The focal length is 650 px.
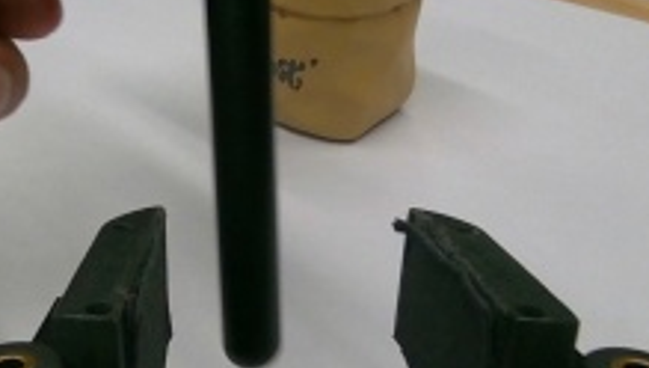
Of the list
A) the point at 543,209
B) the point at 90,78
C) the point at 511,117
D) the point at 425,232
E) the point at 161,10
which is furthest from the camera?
the point at 161,10

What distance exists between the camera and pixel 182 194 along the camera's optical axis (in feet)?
0.86

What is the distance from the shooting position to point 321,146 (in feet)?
0.96

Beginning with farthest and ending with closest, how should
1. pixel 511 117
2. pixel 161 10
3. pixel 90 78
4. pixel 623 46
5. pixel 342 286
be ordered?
pixel 161 10, pixel 623 46, pixel 90 78, pixel 511 117, pixel 342 286

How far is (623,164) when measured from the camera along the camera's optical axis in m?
0.29

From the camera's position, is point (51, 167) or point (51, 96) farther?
point (51, 96)

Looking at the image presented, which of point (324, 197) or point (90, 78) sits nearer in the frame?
point (324, 197)

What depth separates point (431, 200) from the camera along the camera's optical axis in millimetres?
265

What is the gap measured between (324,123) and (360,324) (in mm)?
109

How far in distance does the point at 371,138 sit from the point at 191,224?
97 mm

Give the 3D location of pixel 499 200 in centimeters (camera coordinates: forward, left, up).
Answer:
(26.5, -6.7, -0.7)

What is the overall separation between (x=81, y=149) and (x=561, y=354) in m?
0.25

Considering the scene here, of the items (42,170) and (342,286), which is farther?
(42,170)

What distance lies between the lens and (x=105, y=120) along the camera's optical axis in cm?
30.8

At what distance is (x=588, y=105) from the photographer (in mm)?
328

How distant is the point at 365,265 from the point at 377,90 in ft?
0.30

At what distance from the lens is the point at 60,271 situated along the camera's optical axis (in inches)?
8.69

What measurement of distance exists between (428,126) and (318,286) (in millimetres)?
118

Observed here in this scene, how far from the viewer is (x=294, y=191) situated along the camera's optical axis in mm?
266

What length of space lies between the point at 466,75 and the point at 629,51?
0.307ft

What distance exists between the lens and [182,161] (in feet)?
0.92

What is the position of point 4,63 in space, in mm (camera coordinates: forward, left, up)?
(134, 69, 26)

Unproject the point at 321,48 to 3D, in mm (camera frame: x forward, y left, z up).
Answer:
(272, 2, 55)
